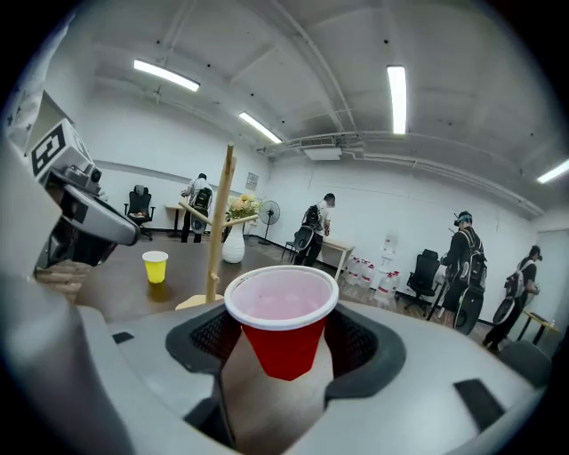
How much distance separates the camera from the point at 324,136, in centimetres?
241.0
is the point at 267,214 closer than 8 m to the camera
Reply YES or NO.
YES
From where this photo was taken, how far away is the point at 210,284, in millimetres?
227
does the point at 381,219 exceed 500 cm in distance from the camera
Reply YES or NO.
NO
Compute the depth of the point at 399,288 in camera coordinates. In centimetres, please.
208.4
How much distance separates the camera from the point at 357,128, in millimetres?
2329
